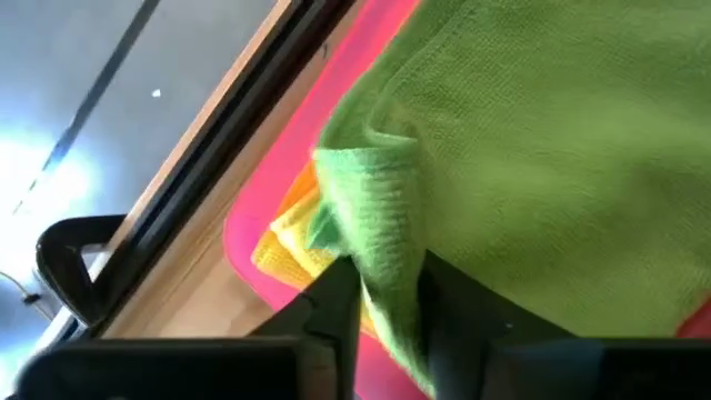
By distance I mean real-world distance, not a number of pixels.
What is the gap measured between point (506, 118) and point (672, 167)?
0.207 ft

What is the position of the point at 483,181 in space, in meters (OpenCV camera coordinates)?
(0.046, -0.008, 0.130)

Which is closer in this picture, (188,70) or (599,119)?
(599,119)

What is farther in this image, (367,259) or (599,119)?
(599,119)

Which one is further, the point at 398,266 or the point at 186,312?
the point at 186,312

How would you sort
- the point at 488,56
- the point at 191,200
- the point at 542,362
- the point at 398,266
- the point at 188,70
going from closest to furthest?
the point at 542,362, the point at 398,266, the point at 488,56, the point at 191,200, the point at 188,70

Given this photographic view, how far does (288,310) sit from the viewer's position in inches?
2.63

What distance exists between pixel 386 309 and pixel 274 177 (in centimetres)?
14.1

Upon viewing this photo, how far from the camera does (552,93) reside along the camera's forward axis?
135 millimetres

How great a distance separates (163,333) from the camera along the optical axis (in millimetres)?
253

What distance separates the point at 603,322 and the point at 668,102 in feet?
0.280

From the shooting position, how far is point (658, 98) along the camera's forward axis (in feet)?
0.436

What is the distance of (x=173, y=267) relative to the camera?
0.250 meters

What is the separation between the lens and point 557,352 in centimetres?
4.1

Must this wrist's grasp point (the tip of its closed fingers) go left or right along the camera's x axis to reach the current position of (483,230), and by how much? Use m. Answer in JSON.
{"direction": "right", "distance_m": 0.034}

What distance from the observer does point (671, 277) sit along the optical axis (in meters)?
0.133

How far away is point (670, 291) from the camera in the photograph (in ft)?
0.436

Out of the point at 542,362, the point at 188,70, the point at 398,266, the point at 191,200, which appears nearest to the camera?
the point at 542,362

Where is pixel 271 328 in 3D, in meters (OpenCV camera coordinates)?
(-0.015, 0.021, 0.060)

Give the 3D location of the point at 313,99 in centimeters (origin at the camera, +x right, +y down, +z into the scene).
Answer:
(-2.5, -5.9, 20.5)

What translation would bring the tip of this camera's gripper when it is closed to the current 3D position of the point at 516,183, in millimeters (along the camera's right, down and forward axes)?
(48, -26, 22)

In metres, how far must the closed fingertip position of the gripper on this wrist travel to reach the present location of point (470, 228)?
0.036

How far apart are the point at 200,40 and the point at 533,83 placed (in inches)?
46.26

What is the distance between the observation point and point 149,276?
0.841ft

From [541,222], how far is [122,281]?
270 millimetres

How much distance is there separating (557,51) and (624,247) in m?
0.077

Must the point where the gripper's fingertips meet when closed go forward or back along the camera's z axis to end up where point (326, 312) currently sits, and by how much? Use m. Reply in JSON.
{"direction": "back", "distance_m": 0.044}
